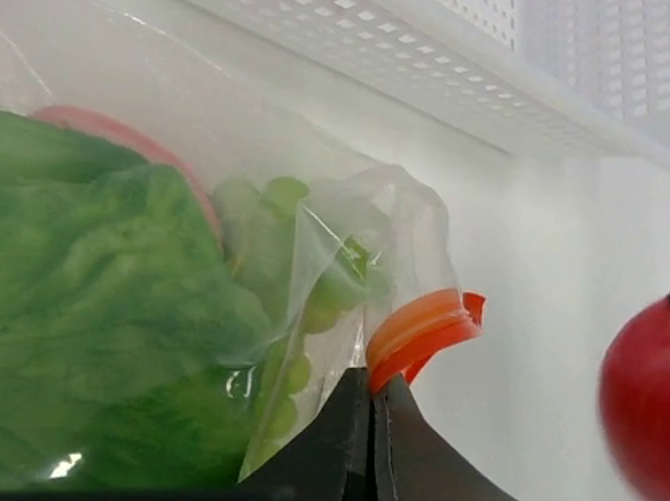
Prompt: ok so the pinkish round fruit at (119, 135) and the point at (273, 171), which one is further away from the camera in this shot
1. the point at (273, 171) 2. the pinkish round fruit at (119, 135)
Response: 1

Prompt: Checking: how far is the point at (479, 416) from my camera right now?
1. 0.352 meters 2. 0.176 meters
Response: 1

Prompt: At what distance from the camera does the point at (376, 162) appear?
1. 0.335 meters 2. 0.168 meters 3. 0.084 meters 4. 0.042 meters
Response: 1

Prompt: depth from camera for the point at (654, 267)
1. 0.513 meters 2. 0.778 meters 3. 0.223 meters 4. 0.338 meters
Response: 1

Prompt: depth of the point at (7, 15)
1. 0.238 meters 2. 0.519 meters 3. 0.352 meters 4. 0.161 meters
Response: 1

